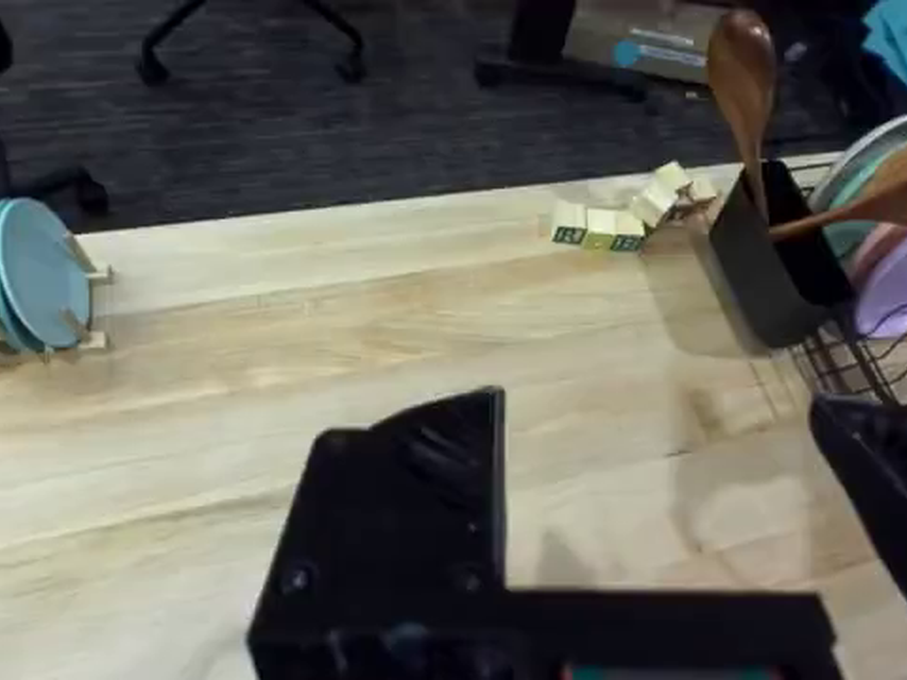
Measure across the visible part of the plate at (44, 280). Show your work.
Real span: about 11.2 cm
Edge pixels: (10, 203), (71, 344)
Apparent span = sqrt((71 - 10)^2 + (344 - 203)^2) = 154 px
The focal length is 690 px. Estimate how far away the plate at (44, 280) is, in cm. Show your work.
Depth = focal length * real span / apparent span = 690 * 11.2 / 154 = 50.2 cm
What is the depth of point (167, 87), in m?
1.806
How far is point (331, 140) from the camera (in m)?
1.822
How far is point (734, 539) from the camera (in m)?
0.612
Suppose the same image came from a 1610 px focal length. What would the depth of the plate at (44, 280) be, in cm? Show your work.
Depth = focal length * real span / apparent span = 1610 * 11.2 / 154 = 117.1 cm
